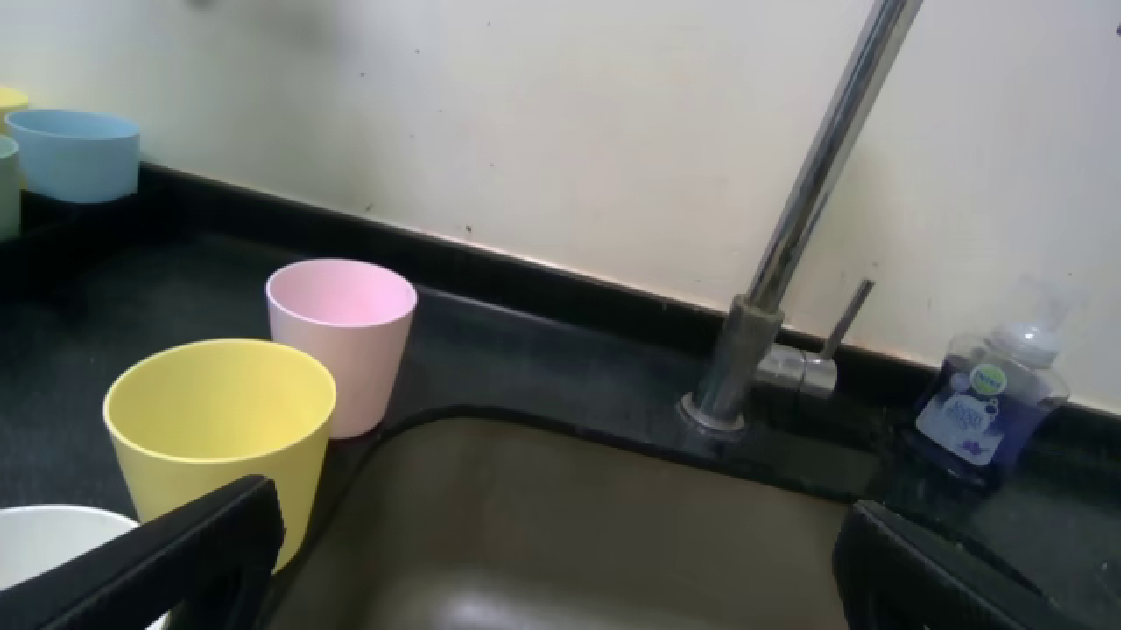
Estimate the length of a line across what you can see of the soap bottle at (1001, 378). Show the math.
Real span: about 14.9 cm
Edges: (935, 464), (1062, 301)
Span in the image = sqrt((1062 - 935)^2 + (464 - 301)^2) = 207 px
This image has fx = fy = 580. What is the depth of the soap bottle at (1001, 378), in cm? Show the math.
Distance = focal length * real span / span in the image = 580 * 14.9 / 207 = 41.7 cm
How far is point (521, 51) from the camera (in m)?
0.422
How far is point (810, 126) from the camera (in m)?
0.428
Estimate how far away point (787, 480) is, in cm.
38.5
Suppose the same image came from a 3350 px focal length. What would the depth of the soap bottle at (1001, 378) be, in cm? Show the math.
Distance = focal length * real span / span in the image = 3350 * 14.9 / 207 = 241.1 cm
